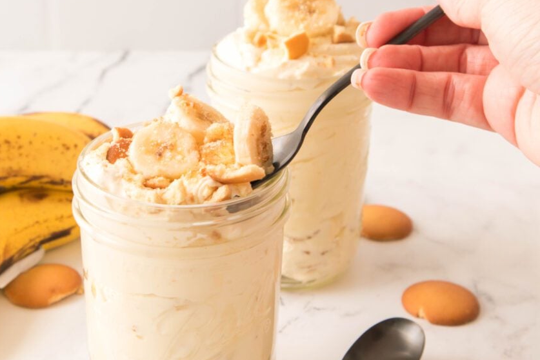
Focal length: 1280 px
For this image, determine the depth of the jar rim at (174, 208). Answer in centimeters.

About 47.6cm.

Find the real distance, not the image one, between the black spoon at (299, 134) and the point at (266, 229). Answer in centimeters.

roughly 5.9cm

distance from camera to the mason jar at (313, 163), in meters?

Estimated at 0.613m.

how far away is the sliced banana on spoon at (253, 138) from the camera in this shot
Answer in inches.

It's about 19.3in away.

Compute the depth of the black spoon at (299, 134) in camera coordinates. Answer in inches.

It's 21.3in away.

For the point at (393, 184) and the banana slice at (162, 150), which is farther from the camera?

Looks like the point at (393, 184).

